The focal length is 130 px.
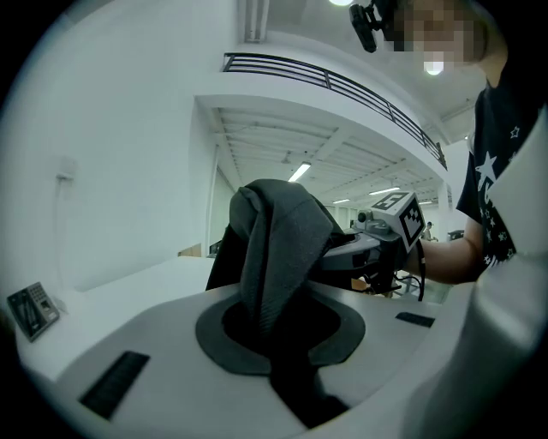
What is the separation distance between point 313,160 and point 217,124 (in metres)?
2.066

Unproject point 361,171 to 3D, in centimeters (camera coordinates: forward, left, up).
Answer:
(313.9, -245.2, 132.3)

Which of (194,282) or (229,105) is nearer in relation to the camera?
(194,282)

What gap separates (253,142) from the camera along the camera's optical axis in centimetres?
243.0

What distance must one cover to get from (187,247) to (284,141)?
8.005ft

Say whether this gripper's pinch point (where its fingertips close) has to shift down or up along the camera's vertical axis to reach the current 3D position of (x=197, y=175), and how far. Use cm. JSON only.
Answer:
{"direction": "up", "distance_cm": 64.5}

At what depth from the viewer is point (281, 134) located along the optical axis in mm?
2105

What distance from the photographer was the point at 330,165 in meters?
3.136

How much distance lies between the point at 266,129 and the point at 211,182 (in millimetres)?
1365

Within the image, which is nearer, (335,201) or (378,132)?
(378,132)

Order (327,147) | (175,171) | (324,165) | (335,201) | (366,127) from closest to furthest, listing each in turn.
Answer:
(175,171)
(366,127)
(327,147)
(324,165)
(335,201)

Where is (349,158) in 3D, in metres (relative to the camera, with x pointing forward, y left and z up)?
(2.594, -1.733, 1.403)

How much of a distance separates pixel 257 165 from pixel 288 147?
3.997 feet

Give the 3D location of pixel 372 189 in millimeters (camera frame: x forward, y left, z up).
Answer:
(4069, -3633, 1100)

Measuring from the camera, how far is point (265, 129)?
79.19 inches

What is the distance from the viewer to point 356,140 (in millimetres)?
1951

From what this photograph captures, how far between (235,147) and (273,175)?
1.777 metres

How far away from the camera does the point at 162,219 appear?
2.970ft

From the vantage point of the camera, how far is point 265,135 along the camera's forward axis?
2183mm

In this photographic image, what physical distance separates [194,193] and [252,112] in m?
1.457

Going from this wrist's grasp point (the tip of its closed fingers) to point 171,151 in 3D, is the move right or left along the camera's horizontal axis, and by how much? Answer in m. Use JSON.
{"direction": "left", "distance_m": 0.940}

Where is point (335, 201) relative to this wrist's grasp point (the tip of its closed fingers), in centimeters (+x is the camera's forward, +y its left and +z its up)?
(521.4, -262.7, 82.4)

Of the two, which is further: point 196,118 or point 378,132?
point 378,132

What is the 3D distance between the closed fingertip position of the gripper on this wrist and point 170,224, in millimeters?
1380

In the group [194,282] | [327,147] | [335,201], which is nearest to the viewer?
[194,282]

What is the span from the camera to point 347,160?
2728 millimetres

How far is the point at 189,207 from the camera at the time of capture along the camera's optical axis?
144.7cm
